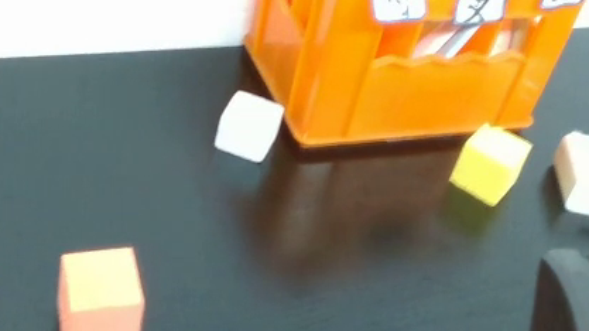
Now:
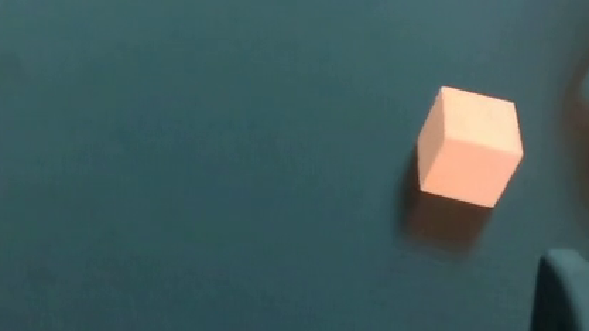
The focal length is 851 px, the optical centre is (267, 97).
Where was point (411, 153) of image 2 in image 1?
[54, 316]
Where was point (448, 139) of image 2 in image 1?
[74, 312]
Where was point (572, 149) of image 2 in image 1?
[204, 253]
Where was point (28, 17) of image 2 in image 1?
out of view
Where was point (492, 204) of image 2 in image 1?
out of view
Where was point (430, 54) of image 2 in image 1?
[61, 199]
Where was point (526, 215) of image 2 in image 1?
out of view
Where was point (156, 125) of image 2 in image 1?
out of view
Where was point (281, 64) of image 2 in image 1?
out of view
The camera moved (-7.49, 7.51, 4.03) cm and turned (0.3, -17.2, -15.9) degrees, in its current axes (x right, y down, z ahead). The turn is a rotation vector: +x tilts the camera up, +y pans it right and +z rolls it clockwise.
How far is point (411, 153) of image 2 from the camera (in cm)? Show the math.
In image 1: (54, 316)
Lens distortion: small
Corrected for the turn = (54, 316) rotated by (-0.3, 17.2, 15.9) degrees = (260, 283)
Disparity in x = 260 - 411 = -151 px
Pixels from centre = 260 - 267 = -7 px
Depth = (focal length * move right - pixels from centre * move ahead) / disparity = (851 * (-7.49) - (-7) * 4.03) / (-151) = (-6373.99 - (-28.21)) / (-151) = -6345.78 / (-151) = 42.0 cm
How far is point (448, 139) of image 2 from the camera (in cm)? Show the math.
In image 1: (74, 312)
Lens distortion: small
Corrected for the turn = (74, 312) rotated by (-0.3, 17.2, 15.9) degrees = (279, 285)
Disparity in x = 279 - 448 = -169 px
Pixels from centre = 279 - 267 = 12 px
Depth = (focal length * move right - pixels from centre * move ahead) / disparity = (851 * (-7.49) - 12 * 4.03) / (-169) = (-6373.99 - 48.36) / (-169) = -6422.35 / (-169) = 38.0 cm
